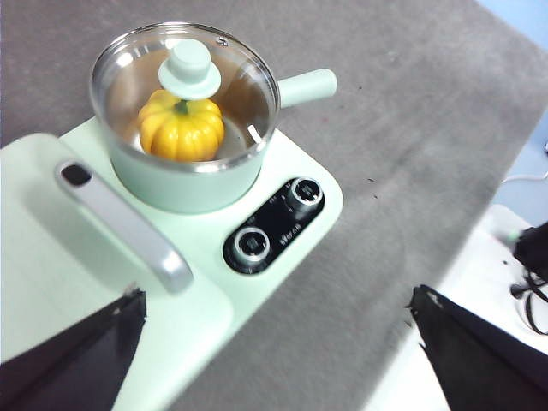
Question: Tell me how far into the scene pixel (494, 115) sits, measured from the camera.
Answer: Roughly 62.5 cm.

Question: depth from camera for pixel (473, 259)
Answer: The depth is 49.3 cm.

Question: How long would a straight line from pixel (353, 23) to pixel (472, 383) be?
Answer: The distance is about 66.2 cm.

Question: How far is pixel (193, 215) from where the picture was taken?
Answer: 38.0 cm from the camera.

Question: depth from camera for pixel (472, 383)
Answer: Close to 9.0 cm.

